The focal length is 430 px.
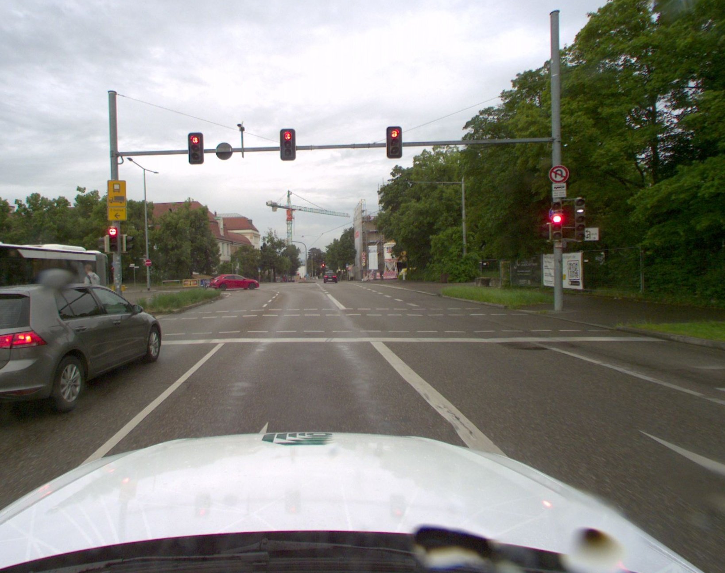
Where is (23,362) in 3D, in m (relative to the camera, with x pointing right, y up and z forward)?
(-3.41, -0.77, 3.84)

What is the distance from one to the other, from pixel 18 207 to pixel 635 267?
75059 mm

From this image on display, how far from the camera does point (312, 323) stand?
1208cm

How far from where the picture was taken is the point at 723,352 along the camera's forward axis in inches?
341

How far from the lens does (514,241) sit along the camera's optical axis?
1099 inches

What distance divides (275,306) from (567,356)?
466 inches

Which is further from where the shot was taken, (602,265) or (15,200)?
(15,200)

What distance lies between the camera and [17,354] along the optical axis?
3772 mm

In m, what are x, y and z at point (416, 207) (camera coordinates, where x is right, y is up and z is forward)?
(5.10, 8.03, 44.91)

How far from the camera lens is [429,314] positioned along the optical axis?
15049mm

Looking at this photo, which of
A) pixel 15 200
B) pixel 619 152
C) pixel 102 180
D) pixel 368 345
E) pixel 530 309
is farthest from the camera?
pixel 15 200

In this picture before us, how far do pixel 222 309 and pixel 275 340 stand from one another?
8.93 meters

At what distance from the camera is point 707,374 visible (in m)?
6.99

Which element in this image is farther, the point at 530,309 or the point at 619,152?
the point at 619,152

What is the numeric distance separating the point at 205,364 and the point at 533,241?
72.4ft

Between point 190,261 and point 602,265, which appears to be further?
point 190,261

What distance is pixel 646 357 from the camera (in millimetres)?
8125

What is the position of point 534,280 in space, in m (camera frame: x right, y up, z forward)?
(9.47, 0.37, 26.55)

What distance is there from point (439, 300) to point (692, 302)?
9.24 meters

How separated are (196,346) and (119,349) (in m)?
2.58

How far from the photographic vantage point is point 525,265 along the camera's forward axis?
27388mm

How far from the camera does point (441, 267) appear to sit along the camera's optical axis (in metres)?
42.9

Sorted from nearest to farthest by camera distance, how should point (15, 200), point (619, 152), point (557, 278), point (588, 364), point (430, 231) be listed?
point (588, 364) → point (619, 152) → point (557, 278) → point (430, 231) → point (15, 200)
